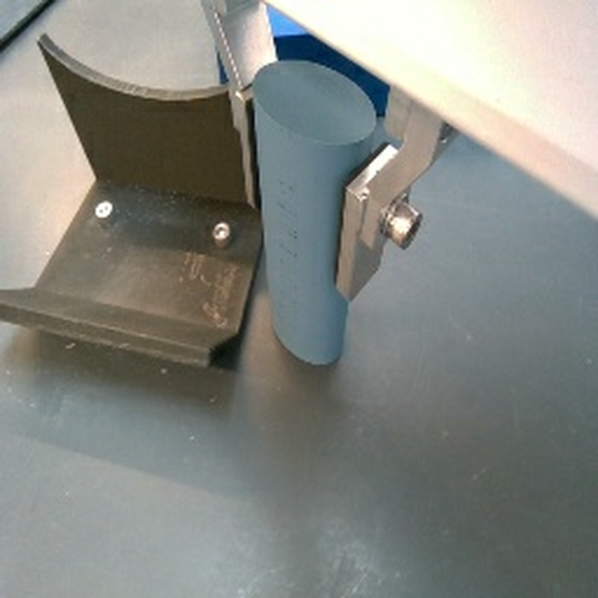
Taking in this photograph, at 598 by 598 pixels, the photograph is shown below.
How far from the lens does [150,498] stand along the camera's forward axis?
0.157m

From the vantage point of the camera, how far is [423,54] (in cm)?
7.0

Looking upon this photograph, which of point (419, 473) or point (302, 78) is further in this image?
point (419, 473)

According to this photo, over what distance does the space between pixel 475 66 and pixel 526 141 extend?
0.52 inches

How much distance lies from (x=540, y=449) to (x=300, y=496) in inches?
4.31

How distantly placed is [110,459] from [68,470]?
0.061 ft

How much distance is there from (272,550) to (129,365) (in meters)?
0.099

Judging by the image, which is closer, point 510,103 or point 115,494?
point 510,103

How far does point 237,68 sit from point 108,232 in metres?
0.133

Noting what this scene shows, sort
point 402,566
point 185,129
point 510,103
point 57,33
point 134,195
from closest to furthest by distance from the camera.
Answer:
point 510,103 → point 402,566 → point 185,129 → point 134,195 → point 57,33

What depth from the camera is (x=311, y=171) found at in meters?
0.113

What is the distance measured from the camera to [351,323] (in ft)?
0.638

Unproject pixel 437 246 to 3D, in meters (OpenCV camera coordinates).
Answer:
(0.087, -0.024, 0.217)

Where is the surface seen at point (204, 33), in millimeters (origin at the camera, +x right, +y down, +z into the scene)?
(-83, -187, 340)

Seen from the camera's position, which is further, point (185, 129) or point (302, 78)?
point (185, 129)

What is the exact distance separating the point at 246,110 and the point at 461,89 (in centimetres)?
8.4

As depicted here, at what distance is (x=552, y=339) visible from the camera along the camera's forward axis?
0.187 m

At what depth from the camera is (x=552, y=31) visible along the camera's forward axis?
0.188ft

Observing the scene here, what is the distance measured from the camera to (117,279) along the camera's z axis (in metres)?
0.202

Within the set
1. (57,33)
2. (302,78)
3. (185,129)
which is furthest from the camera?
(57,33)

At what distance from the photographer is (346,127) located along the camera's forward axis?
0.111 meters

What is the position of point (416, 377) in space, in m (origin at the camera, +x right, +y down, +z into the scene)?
(0.062, 0.029, 0.180)

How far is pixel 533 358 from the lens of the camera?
18.3 centimetres
